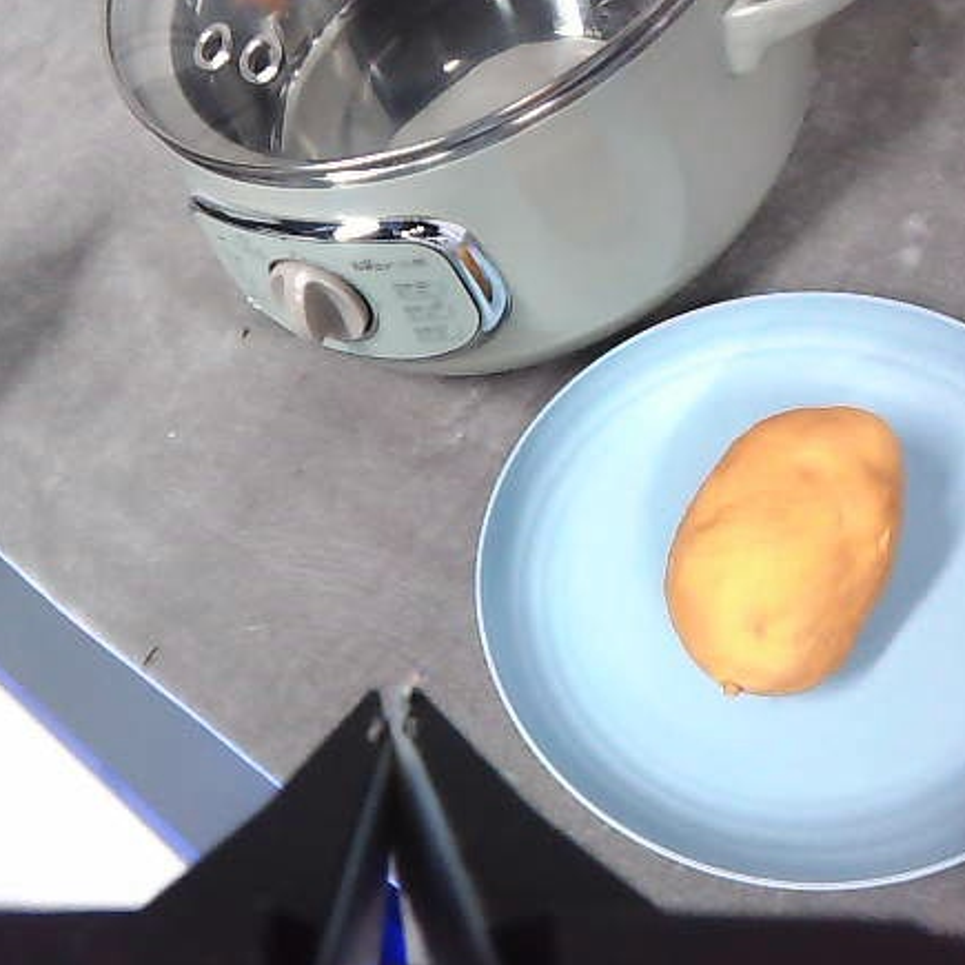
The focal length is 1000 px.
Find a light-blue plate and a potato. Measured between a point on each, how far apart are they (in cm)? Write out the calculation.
Light-blue plate: pixel (881, 775), depth ≈ 30.6 cm
Potato: pixel (784, 546), depth ≈ 28.7 cm
Gap across the image ≈ 7.9 cm
Depth gap = 30.6 − 28.7 = 1.9 cm
Total distance = √(gap across the image² + depth gap²) = √(7.9² + 1.9²) = 8.1 cm
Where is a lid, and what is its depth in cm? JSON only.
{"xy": [271, 87], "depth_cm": 42.7}
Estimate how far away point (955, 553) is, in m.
0.323
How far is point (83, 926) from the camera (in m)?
0.057
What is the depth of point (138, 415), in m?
0.483
